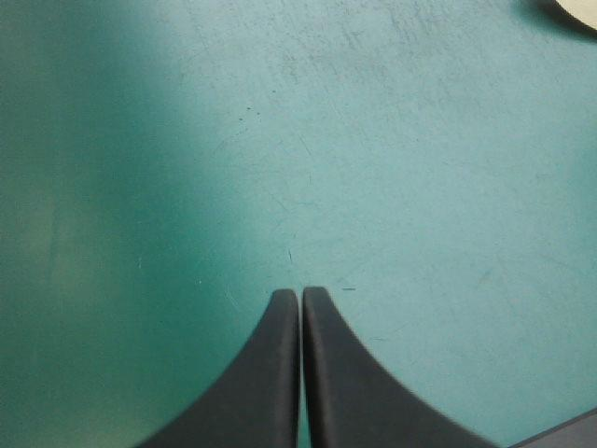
**distance camera the spot at pixel (357, 129)**
41.0cm.

**How far away does the spot at pixel (357, 259) sit from the point where this was shot?**
35.6cm.

**Check which of the spot at pixel (61, 353) and the spot at pixel (294, 34) is farther from the camera.**
The spot at pixel (294, 34).

**Depth to the spot at pixel (559, 162), please.**
38.5cm.

**I want to know how far the spot at pixel (294, 213) is from the camera.**
37.7cm.

**the depth at the spot at pixel (142, 260)?**
36.7cm.

**Measure how far the spot at pixel (559, 162) and the spot at pixel (357, 129) are from each other.**
16.7cm.

**What is the true 3D distance from the spot at pixel (61, 353) to the spot at pixel (357, 259)?**
22.9cm.

